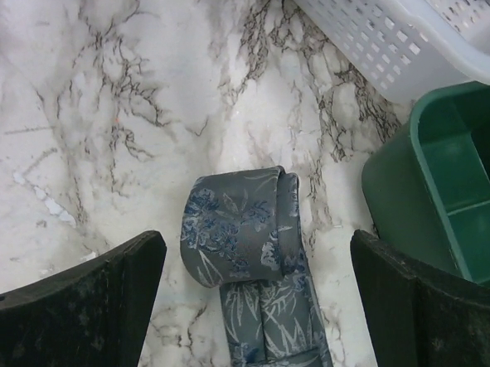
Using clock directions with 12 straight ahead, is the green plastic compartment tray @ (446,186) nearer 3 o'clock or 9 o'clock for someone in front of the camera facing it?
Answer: 9 o'clock.
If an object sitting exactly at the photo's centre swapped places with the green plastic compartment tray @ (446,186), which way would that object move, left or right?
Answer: Right.
